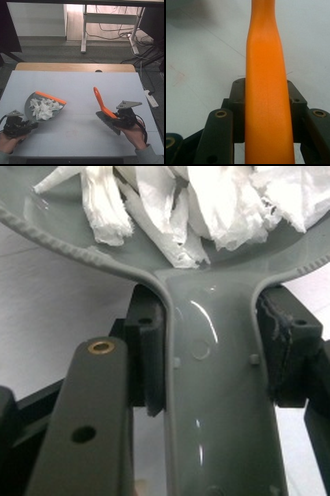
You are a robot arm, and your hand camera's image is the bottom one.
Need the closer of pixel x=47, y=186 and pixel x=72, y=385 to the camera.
Pixel x=72, y=385, by the look of it.
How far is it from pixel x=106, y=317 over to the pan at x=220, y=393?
My estimate is 81 mm.
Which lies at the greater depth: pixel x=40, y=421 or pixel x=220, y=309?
Pixel x=220, y=309 is farther.
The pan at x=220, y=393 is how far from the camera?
I'd say 83 mm.
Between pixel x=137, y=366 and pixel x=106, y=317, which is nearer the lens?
The nearer one is pixel x=137, y=366.
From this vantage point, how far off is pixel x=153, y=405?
Estimated at 83 mm.
